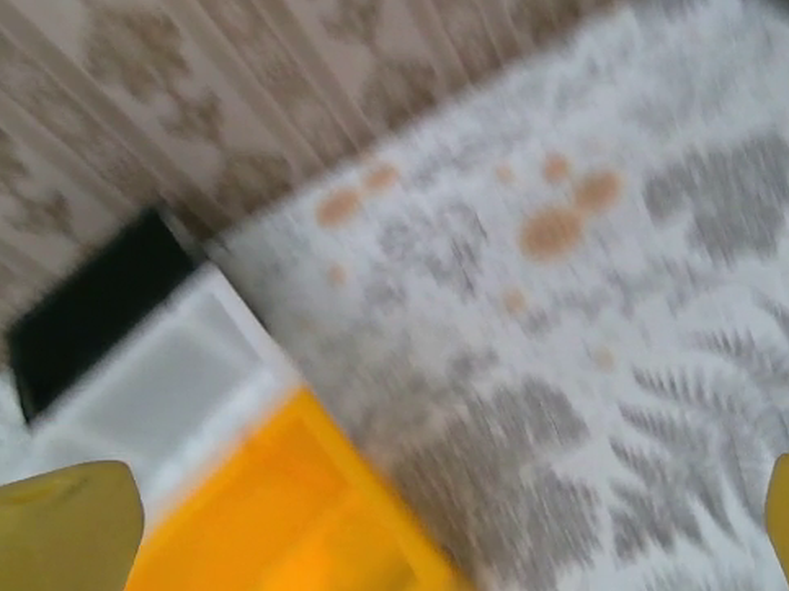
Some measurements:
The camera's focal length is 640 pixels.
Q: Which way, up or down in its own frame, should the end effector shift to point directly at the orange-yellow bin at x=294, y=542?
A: down
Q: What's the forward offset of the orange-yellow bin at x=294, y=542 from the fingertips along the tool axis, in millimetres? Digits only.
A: 171
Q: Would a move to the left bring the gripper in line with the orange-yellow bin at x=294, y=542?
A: Yep
